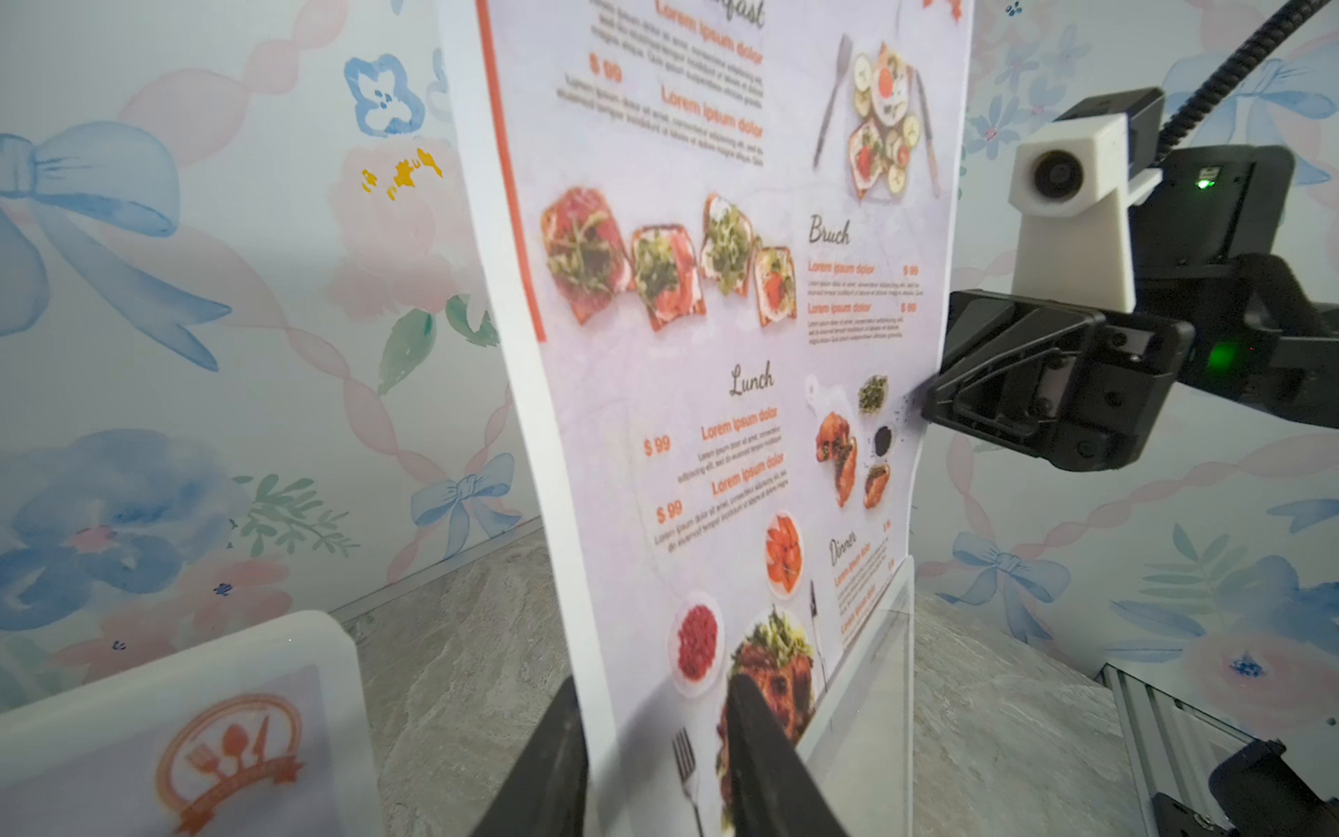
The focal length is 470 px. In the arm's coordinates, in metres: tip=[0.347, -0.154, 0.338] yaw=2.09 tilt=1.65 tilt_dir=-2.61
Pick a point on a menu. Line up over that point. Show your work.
Menu: pixel (708, 155)
Where the gripper would land: (660, 691)
Offset right in the picture ≈ -0.004 m
Offset up in the picture ≈ 0.049 m
Picture right, in the arm's axes = (cos(yaw), sin(yaw)) = (cos(2.09), sin(2.09)) = (-0.496, 0.868)
Picture up, in the arm's axes = (-sin(yaw), cos(yaw)) = (-0.868, -0.496)
Move = offset right · picture right + offset up · picture up = -0.004 · (-0.496, 0.868) + 0.049 · (-0.868, -0.496) = (-0.041, -0.028) m
Target = tip + move = (0.347, -0.154) + (-0.041, -0.028) = (0.306, -0.182) m
Distance to move = √((-0.041)² + (-0.028)²) = 0.050 m
Lined up to begin with (within 0.02 m)? 0.050 ≥ 0.02, so no
